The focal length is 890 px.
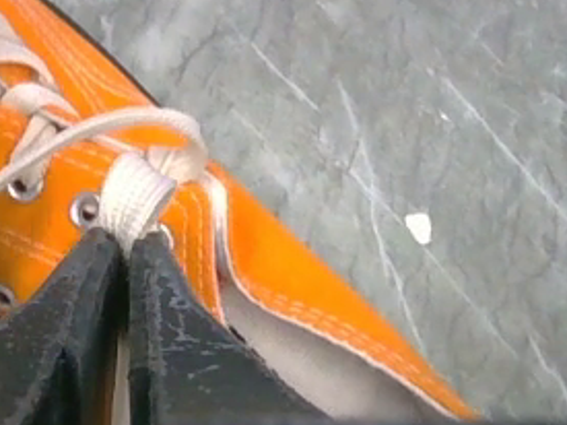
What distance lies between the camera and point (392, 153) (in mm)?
298

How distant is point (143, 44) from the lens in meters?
0.28

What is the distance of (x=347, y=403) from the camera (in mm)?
221

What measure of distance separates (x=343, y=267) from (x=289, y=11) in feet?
0.30

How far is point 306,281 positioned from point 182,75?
95 millimetres

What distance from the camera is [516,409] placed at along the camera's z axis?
0.28 m

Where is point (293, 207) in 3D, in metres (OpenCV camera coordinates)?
(0.002, -0.002, 0.279)

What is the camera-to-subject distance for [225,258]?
200mm

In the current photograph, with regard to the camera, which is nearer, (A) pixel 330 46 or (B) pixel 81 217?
(B) pixel 81 217

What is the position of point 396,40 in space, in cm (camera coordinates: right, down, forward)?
(3.9, -6.1, 31.6)

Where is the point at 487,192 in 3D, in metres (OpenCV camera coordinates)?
(0.066, -0.007, 0.305)

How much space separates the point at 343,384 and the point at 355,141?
9.9 centimetres

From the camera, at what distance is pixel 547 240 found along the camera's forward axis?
0.31 metres

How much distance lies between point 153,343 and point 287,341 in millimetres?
121

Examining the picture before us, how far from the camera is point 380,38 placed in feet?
1.03

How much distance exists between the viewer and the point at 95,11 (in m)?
0.28

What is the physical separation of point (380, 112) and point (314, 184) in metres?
0.04

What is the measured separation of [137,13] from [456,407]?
156mm

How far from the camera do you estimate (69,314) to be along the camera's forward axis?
0.345ft
